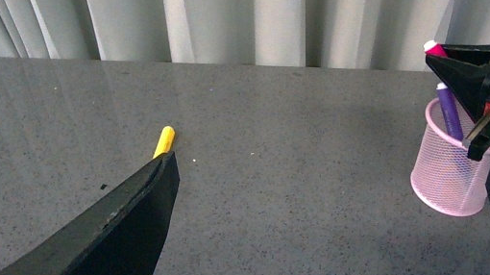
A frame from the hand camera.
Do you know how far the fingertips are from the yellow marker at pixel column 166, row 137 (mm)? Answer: 410 millimetres
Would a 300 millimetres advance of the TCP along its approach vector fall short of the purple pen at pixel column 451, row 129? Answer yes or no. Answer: no
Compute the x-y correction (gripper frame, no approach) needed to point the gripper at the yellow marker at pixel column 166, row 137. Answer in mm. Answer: left by 166 millimetres; down by 221 millimetres
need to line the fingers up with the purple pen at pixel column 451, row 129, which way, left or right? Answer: right
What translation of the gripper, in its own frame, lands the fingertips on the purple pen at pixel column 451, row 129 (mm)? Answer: right by 154 millimetres; down by 165 millimetres; forward by 242 millimetres
